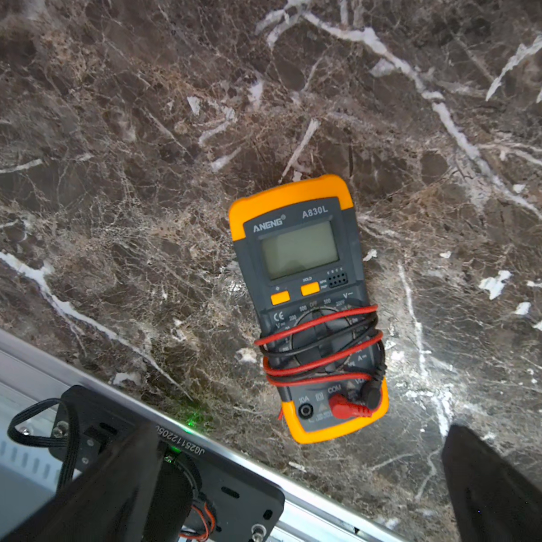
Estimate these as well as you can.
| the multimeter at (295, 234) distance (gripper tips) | 3.9 inches. |
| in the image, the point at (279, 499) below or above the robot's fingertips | Below. |
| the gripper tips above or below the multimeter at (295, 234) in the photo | Below. |
